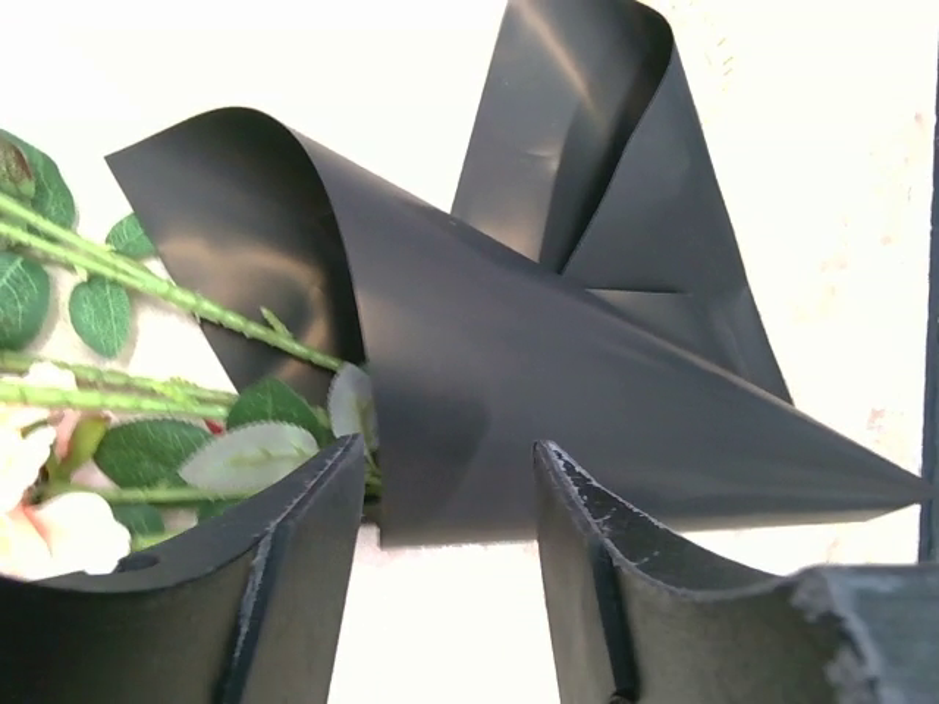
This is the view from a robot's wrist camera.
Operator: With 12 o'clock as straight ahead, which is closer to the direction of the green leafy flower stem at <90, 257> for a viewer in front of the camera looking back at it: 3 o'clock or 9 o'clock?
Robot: 3 o'clock
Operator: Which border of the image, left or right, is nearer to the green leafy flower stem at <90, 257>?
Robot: left
